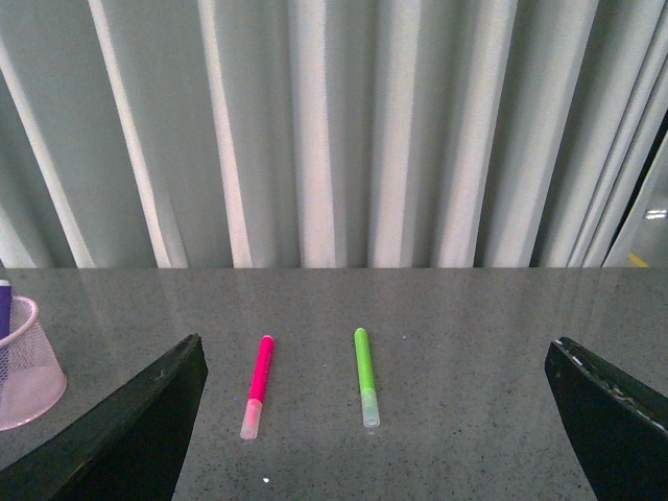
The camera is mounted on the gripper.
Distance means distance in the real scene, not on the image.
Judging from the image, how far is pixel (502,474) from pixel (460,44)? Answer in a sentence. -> The segment joining pixel (502,474) and pixel (460,44) has a length of 49.2 cm.
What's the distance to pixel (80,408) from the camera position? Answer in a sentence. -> As far as I can tell, pixel (80,408) is 42.2 cm from the camera.
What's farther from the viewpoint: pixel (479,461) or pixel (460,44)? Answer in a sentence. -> Of pixel (479,461) and pixel (460,44), the camera is farther from pixel (460,44).
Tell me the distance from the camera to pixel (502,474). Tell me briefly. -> The distance between the lens and pixel (502,474) is 35.6 cm.
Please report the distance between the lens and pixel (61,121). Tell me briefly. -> Pixel (61,121) sits 55.6 cm from the camera.
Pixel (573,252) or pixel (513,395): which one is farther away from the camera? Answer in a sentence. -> Of pixel (573,252) and pixel (513,395), the more distant from the viewpoint is pixel (573,252).
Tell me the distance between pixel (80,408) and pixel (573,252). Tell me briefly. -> Straight-line distance, pixel (80,408) to pixel (573,252): 69.6 cm.
